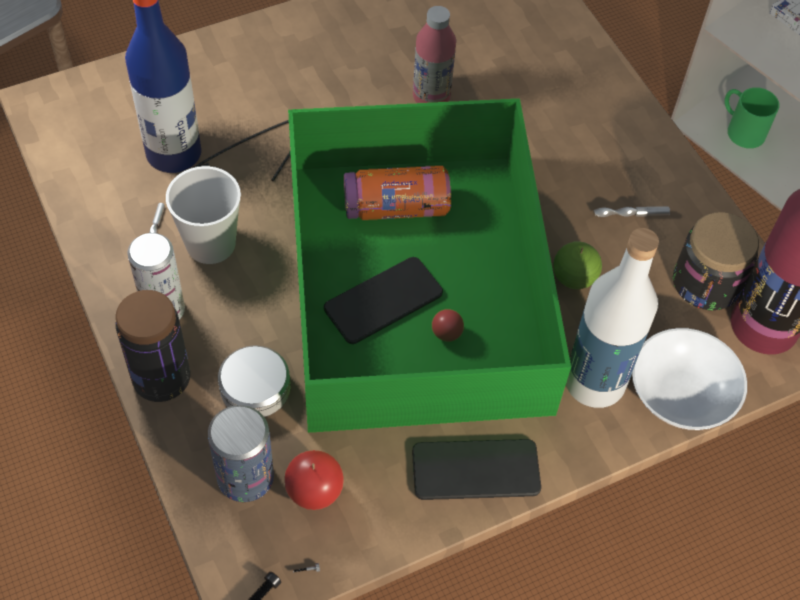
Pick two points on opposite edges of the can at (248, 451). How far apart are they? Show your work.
Physical span ≈ 6.3 cm
Edge pixels: (212, 457), (270, 449)
Apparent span = √((270 - 212)² + (457 - 449)²) = 59 px
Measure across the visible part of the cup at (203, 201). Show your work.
Physical span ≈ 12.1 cm
Edge pixels: (203, 167), (203, 262)
Apparent span = 262 - 167 = 95 px
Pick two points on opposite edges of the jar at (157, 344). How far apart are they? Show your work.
Physical span ≈ 6.8 cm
Edge pixels: (123, 353), (182, 338)
Apparent span = √((182 - 123)² + (353 - 338)²) = 61 px
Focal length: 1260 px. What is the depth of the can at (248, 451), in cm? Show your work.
Distance = focal length · physical span / apparent span = 1260 · 6.3 / 59 = 134.5 cm
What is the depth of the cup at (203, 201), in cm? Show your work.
Distance = focal length · physical span / apparent span = 1260 · 12.1 / 95 = 160.5 cm
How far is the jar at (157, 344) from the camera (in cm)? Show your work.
Distance = focal length · physical span / apparent span = 1260 · 6.8 / 61 = 140.5 cm
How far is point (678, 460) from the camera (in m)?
2.308
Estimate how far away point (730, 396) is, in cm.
152.5
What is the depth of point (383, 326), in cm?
157.0
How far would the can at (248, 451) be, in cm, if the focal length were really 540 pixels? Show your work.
Distance = focal length · physical span / apparent span = 540 · 6.3 / 59 = 57.7 cm
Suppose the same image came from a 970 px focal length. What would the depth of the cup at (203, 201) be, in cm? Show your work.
Distance = focal length · physical span / apparent span = 970 · 12.1 / 95 = 123.5 cm
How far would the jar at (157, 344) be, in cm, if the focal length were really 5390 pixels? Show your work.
Distance = focal length · physical span / apparent span = 5390 · 6.8 / 61 = 600.9 cm
